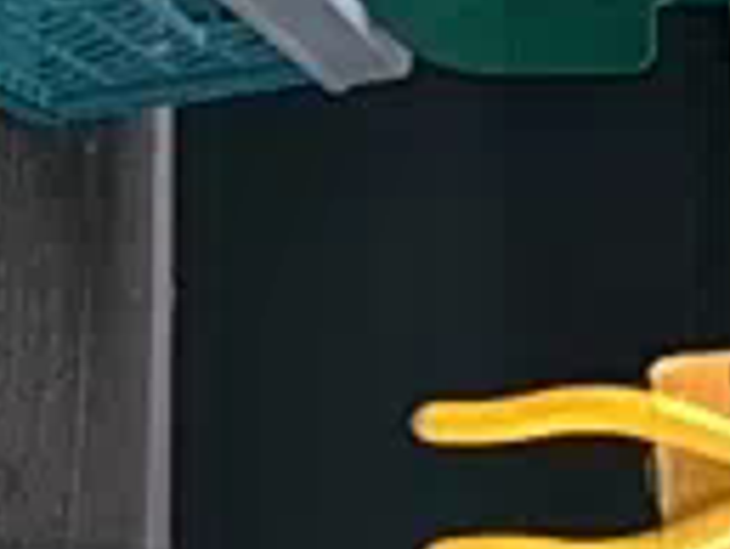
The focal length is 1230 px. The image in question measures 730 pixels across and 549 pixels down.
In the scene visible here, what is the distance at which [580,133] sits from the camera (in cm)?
49.8

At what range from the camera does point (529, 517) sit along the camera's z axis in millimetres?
488

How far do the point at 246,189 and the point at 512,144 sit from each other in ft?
0.413

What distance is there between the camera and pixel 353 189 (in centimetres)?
53.8

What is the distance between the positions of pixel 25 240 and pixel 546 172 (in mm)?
206

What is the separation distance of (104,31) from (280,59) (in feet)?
0.194

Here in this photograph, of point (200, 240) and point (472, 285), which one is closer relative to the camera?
point (472, 285)

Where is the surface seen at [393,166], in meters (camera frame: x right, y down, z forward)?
(0.013, -0.047, 0.532)

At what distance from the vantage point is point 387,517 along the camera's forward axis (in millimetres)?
511

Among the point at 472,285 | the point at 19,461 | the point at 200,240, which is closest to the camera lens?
the point at 19,461

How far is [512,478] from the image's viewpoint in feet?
1.616

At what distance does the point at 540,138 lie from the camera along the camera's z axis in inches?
19.90

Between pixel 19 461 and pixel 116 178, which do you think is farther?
pixel 116 178

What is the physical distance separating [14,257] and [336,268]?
13.9 cm

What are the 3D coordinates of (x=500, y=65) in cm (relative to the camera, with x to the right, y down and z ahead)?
(4.5, -6.9, 39.9)

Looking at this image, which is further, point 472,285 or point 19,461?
point 472,285

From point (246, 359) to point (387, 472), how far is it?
0.270 ft

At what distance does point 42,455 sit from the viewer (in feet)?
1.532

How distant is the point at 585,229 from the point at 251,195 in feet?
0.509

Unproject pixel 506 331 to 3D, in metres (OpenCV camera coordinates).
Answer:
(0.058, 0.023, 0.501)

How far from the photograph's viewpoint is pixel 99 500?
0.499 metres

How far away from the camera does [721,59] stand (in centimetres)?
47.9

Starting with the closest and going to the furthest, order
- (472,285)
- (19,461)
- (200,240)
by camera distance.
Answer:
(19,461), (472,285), (200,240)
